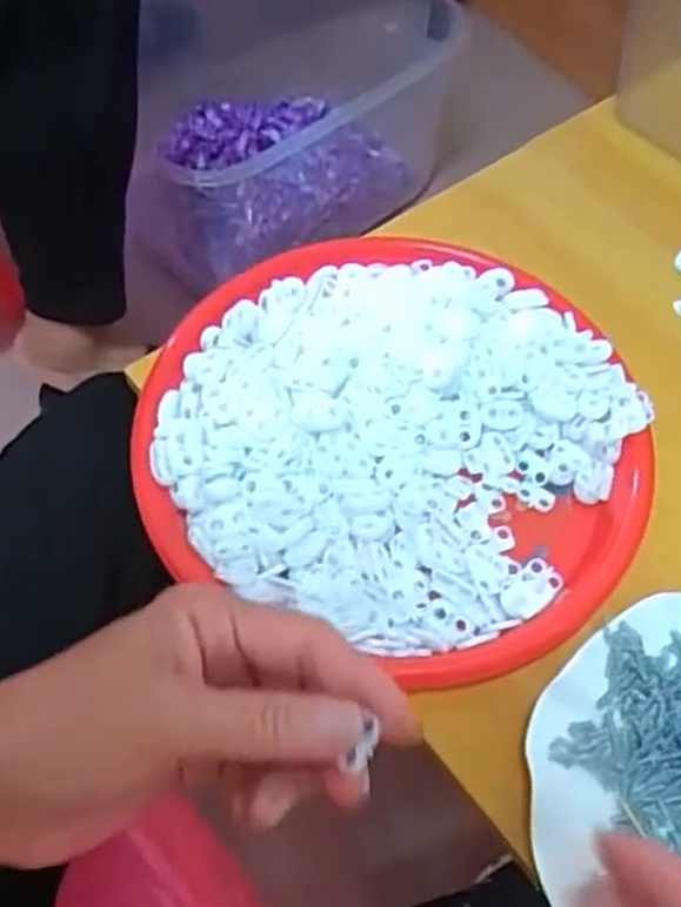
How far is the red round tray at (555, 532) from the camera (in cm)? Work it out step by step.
Edges: (129, 462), (654, 462)
Actual size ≈ 25.1 cm
Size in the image = 654 − 129 = 525 px
Focal length ≈ 830 px
Distance = focal length × actual size / size in the image = 830 × 25.1 / 525 = 39.7 cm
